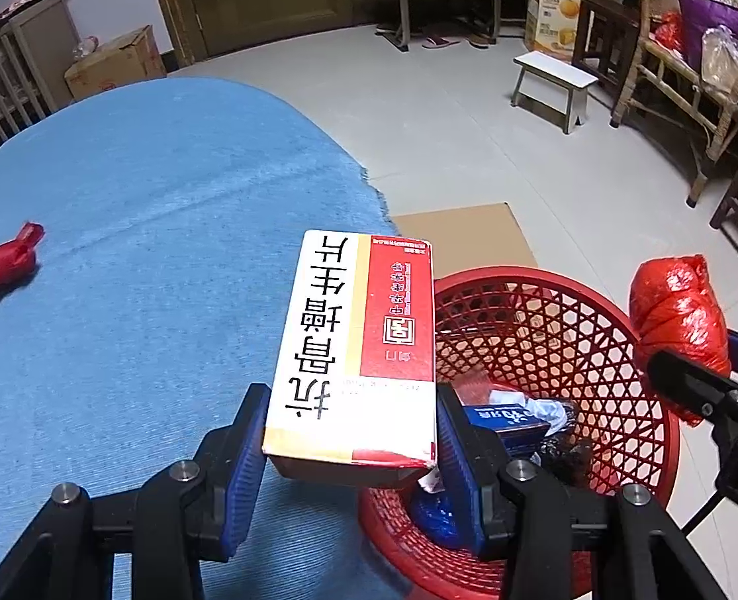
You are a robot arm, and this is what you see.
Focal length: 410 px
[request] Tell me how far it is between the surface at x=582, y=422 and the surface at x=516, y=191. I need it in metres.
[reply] 0.99 metres
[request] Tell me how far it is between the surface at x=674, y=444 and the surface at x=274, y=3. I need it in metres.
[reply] 2.62 metres
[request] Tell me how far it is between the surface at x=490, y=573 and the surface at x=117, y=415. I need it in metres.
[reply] 0.25 metres
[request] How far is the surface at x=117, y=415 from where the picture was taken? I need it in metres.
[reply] 0.19 metres
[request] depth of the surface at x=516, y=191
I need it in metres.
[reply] 1.16 metres
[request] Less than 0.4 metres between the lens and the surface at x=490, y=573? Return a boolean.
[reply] true
